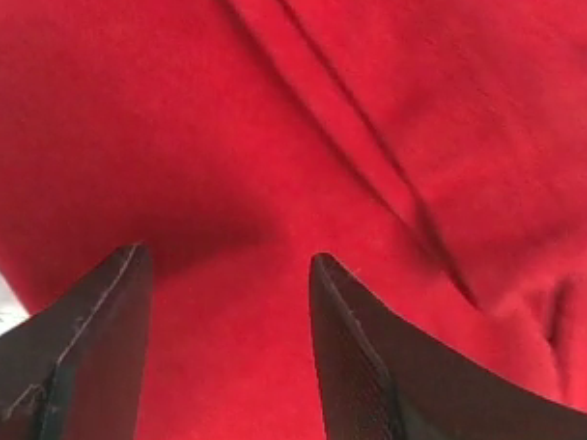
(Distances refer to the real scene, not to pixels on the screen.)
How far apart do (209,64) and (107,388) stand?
6.8 cm

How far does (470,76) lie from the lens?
16.4 cm

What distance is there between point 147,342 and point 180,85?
57 mm

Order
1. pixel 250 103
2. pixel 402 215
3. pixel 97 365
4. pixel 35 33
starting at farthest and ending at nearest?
1. pixel 402 215
2. pixel 250 103
3. pixel 35 33
4. pixel 97 365

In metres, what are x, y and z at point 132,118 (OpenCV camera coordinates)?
(-0.031, -0.019, 0.142)

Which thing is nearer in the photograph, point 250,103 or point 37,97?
point 37,97

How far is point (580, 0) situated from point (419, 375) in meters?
0.11

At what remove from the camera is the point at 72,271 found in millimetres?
150

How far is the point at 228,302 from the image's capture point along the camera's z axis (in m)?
0.17

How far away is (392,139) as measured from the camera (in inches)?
6.56

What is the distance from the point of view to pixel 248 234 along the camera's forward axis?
0.17 meters

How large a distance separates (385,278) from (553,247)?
40 millimetres

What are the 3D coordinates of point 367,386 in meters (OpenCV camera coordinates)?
(0.008, 0.019, 0.087)

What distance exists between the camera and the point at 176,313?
165 millimetres

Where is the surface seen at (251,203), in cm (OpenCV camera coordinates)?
(-0.9, -0.4, 16.3)

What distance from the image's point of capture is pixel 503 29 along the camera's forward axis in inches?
6.35

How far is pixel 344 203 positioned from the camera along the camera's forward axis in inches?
6.86

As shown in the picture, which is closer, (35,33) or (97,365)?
(97,365)

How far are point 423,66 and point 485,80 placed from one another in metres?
0.01

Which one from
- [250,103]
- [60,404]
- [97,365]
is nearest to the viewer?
[60,404]

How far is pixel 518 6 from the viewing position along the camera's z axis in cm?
16.1

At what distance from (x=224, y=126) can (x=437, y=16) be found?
0.05m
